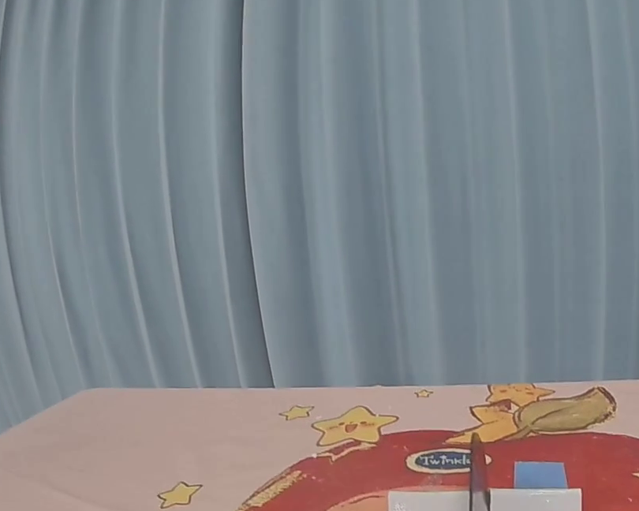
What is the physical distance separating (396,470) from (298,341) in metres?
0.789

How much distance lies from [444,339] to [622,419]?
65.5 cm

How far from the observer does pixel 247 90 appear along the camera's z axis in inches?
40.41

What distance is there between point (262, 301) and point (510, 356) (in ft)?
2.033

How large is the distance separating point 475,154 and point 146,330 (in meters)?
1.070

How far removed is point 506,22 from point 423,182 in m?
0.406

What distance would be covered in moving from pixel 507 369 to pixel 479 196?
412 millimetres

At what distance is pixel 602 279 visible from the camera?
2.466ft

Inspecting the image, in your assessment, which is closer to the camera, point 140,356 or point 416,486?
point 416,486

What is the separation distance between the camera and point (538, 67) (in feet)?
2.622

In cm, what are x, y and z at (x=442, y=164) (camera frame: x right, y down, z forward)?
(26.2, -21.0, 90.0)

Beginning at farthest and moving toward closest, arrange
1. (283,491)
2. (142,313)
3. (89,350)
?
(89,350)
(142,313)
(283,491)

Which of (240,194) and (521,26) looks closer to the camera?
(521,26)

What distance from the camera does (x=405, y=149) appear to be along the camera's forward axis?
3.111 ft

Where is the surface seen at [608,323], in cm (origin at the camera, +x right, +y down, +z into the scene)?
(63.8, 13.0, 75.5)

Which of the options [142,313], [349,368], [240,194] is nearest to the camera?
[349,368]

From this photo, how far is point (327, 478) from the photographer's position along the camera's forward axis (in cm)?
29.0

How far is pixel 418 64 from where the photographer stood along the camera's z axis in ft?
2.919

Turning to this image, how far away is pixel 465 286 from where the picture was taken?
900 millimetres

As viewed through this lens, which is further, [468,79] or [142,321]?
[142,321]

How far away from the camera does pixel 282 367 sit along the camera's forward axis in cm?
105.8

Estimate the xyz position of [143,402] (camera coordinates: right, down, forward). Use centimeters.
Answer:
(-25.0, 18.6, 55.0)

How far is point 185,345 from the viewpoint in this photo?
3.971 ft
